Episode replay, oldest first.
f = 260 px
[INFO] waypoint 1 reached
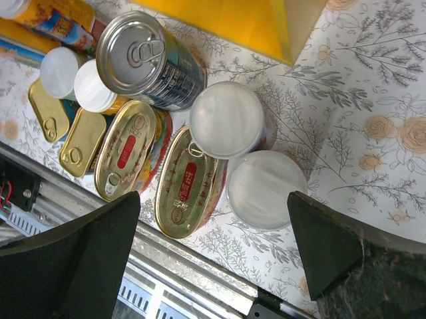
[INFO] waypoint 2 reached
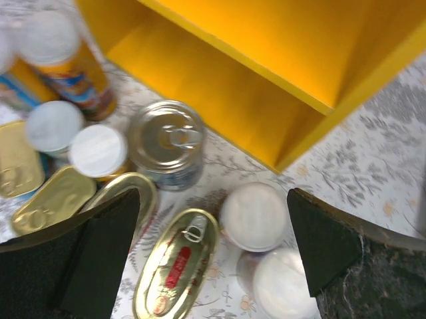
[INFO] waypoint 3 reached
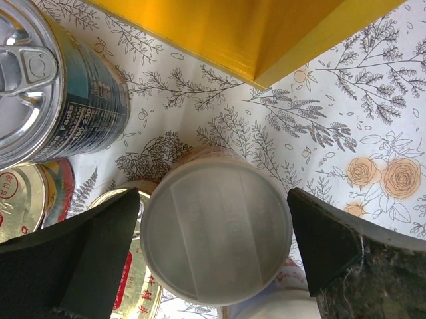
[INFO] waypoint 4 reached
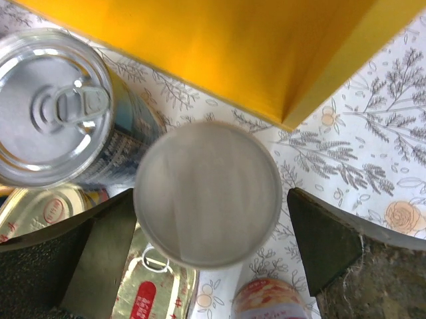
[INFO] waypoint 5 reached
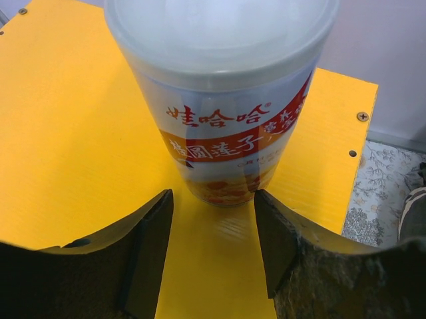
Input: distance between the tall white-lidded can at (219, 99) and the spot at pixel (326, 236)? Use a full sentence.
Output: A straight line from the tall white-lidded can at (219, 99) to the spot at pixel (326, 236) would be 53 millimeters long.
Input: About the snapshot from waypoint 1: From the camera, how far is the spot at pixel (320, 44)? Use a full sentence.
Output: From where the picture was taken, the spot at pixel (320, 44) is about 305 millimeters away.
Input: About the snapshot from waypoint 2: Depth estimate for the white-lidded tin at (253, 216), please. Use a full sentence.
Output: As far as I can tell, the white-lidded tin at (253, 216) is 249 millimeters from the camera.
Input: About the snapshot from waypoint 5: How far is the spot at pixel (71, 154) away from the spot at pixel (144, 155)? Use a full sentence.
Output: The distance separating the spot at pixel (71, 154) and the spot at pixel (144, 155) is roughly 55 millimeters.
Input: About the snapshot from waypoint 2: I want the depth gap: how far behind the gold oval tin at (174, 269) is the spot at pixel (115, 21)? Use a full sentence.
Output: The extra depth of the spot at pixel (115, 21) over the gold oval tin at (174, 269) is 86 millimeters.
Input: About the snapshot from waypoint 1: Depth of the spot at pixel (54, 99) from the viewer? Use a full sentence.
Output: From where the picture was taken, the spot at pixel (54, 99) is about 376 millimeters away.
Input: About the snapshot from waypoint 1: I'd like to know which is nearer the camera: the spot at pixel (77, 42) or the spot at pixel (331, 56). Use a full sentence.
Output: Comparing how far the spot at pixel (77, 42) and the spot at pixel (331, 56) are from the camera, the nearer is the spot at pixel (331, 56).
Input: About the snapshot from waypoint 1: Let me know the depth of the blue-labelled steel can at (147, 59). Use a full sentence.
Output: Measured from the camera, the blue-labelled steel can at (147, 59) is 258 millimeters away.
